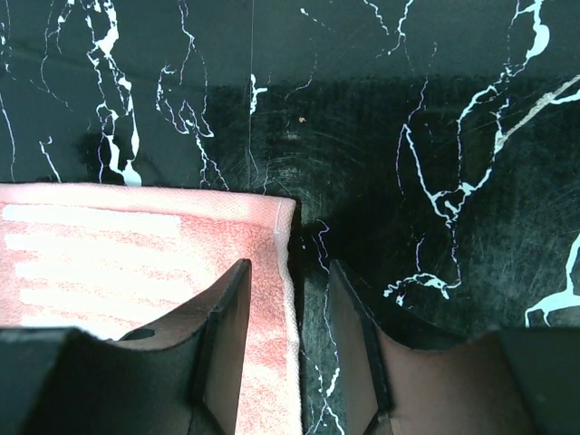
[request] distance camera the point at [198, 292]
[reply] Roughly 17.6 cm
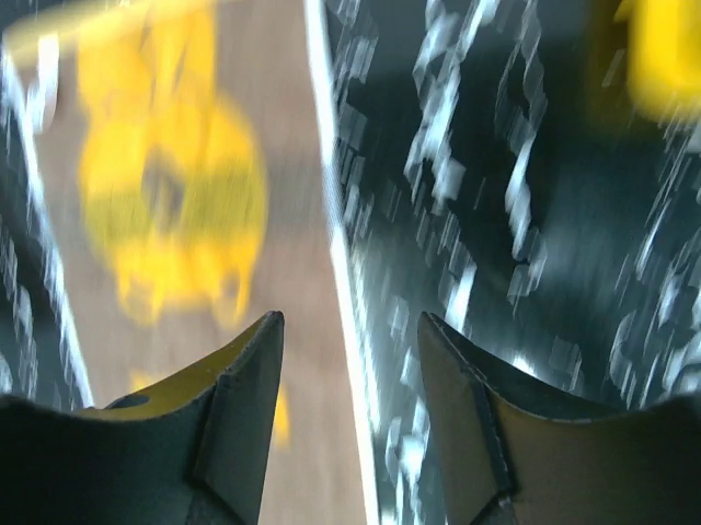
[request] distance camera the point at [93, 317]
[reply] Roughly 34.0 cm
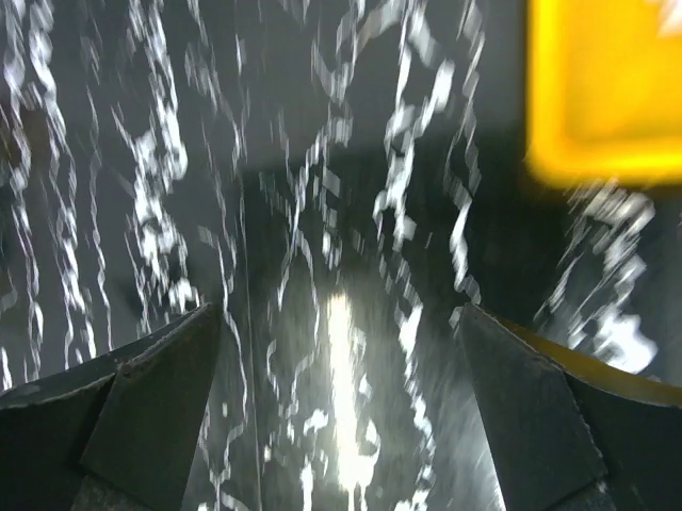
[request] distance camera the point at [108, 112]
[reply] Roughly 36.4 cm
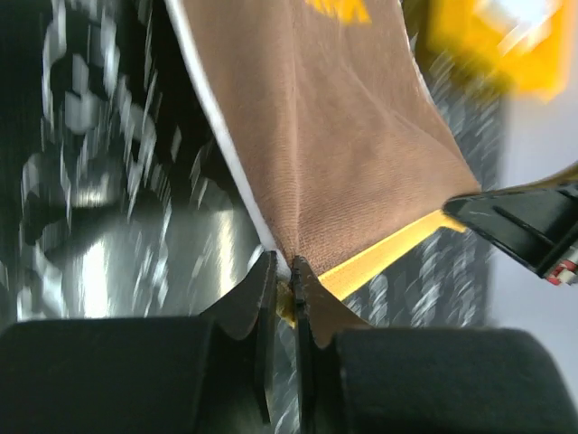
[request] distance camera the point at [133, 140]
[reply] Roughly 23.2 cm
